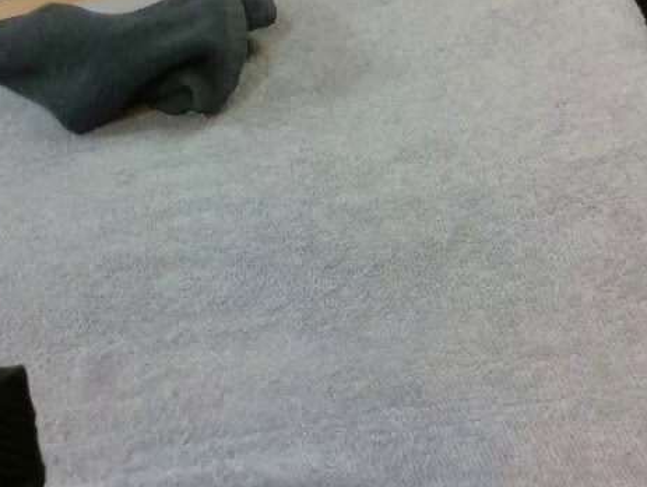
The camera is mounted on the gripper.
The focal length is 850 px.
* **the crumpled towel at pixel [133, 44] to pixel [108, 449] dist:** 10.6 in
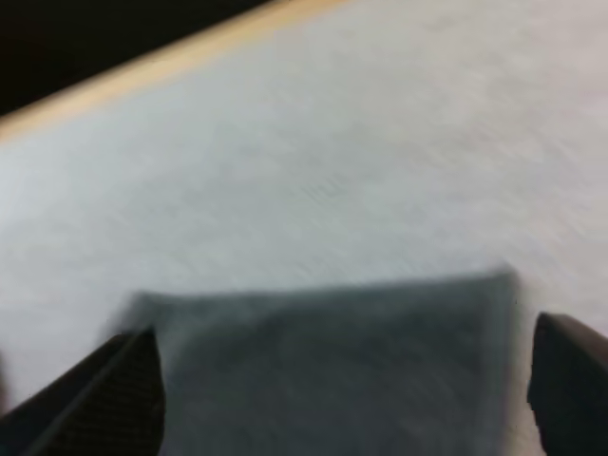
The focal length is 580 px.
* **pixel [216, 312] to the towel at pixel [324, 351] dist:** 3.5 in
